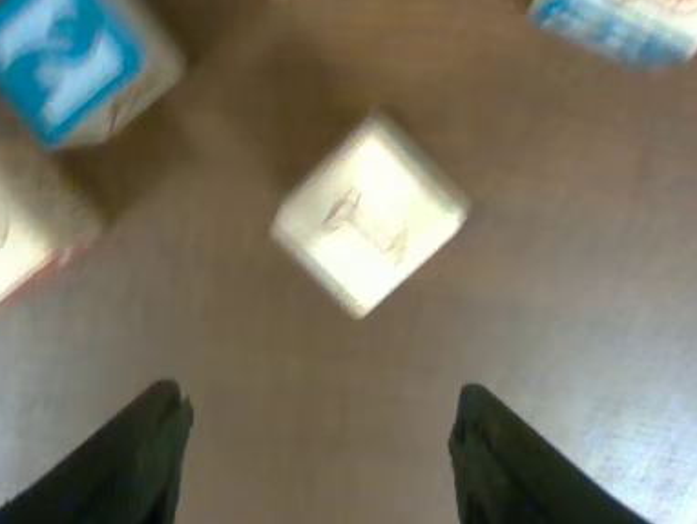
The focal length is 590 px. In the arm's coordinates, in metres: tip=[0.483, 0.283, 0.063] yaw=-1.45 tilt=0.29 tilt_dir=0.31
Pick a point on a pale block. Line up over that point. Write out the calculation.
Pale block: pixel (369, 212)
Going straight down, the gripper lands at: (330, 286)
Offset right in the picture: about 0.009 m
Offset up in the picture: about 0.026 m
Picture right, in the arm's axes = (cos(yaw), sin(yaw)) = (cos(-1.45), sin(-1.45)) = (0.121, -0.993)
Picture up, in the arm's axes = (-sin(yaw), cos(yaw)) = (0.993, 0.121)
Move = offset right * picture right + offset up * picture up = 0.009 * (0.121, -0.993) + 0.026 * (0.993, 0.121) = (0.027, -0.006) m
Goal = tip + move = (0.483, 0.283) + (0.027, -0.006) = (0.510, 0.277) m
Length of the move = sqrt(0.027^2 + (-0.006)^2) = 0.028 m
Already lined up (within 0.02 m)? 0.028 >= 0.02, so no
